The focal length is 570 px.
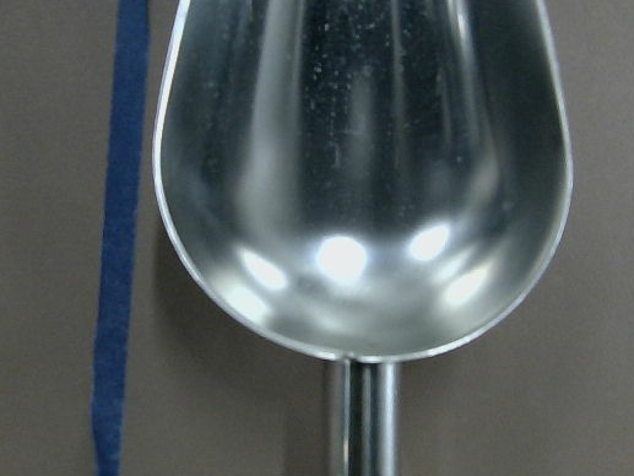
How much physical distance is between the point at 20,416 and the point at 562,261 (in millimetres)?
175

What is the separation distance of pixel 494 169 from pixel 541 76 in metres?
0.034

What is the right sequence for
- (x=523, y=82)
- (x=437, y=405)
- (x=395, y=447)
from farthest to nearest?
(x=437, y=405), (x=523, y=82), (x=395, y=447)

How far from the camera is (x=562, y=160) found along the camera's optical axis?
0.152 m

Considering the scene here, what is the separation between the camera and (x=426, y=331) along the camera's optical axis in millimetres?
134

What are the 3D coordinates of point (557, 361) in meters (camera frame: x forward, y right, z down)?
(0.183, 0.078, 0.040)

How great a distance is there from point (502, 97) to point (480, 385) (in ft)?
0.293

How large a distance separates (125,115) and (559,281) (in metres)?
0.145

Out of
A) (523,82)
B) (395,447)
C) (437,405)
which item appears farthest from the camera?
(437,405)

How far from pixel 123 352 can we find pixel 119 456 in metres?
0.032

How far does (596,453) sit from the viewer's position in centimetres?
18.5

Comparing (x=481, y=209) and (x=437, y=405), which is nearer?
(x=481, y=209)

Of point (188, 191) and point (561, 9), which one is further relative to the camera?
point (561, 9)

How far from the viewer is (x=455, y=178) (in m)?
0.150

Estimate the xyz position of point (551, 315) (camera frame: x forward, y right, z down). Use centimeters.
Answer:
(18.3, 7.6, 2.5)

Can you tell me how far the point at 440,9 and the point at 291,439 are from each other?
5.28 inches

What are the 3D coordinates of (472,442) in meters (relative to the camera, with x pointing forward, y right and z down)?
(0.181, 0.050, 0.066)

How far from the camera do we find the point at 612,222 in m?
0.184

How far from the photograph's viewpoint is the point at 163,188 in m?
0.140

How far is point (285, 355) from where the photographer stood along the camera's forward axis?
0.575 feet

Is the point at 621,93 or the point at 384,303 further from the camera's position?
the point at 621,93

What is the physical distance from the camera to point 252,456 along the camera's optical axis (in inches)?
6.86

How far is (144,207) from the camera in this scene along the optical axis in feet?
0.562
